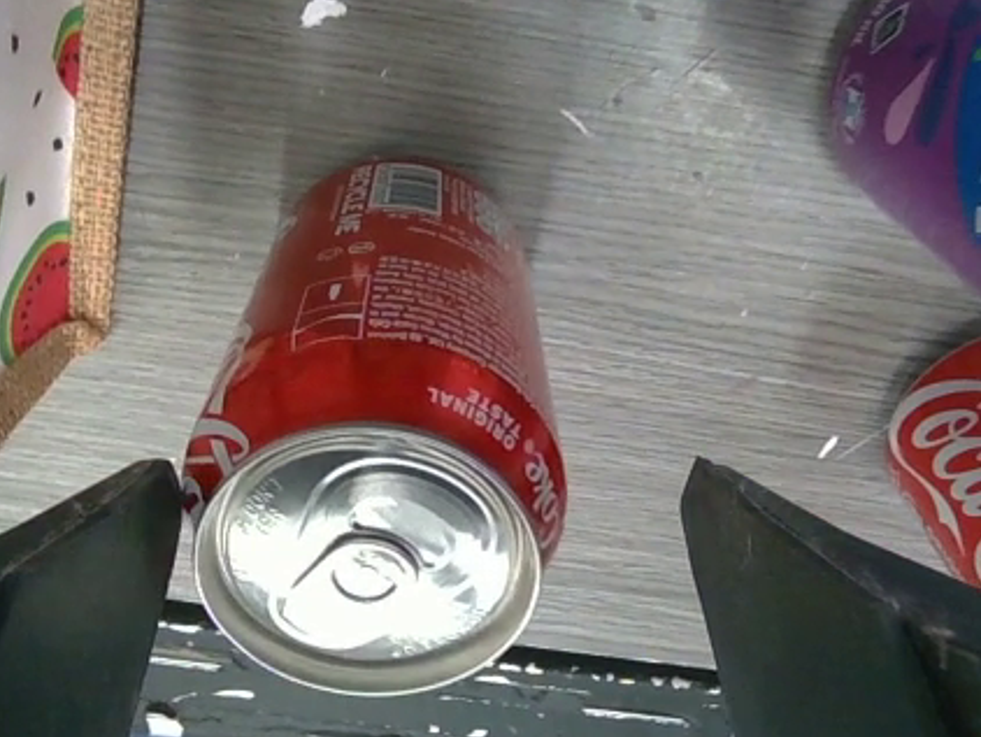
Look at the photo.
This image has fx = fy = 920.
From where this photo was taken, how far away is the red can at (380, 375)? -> Approx. 13cm.
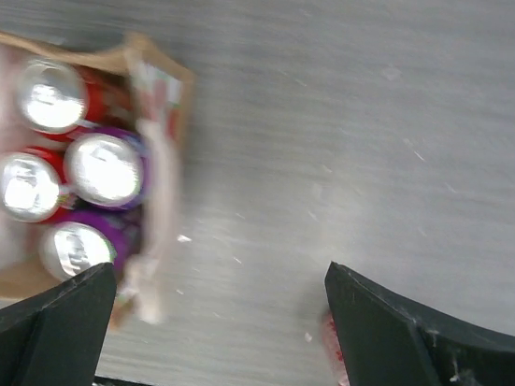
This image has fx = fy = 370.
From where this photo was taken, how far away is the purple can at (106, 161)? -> Approx. 28cm.
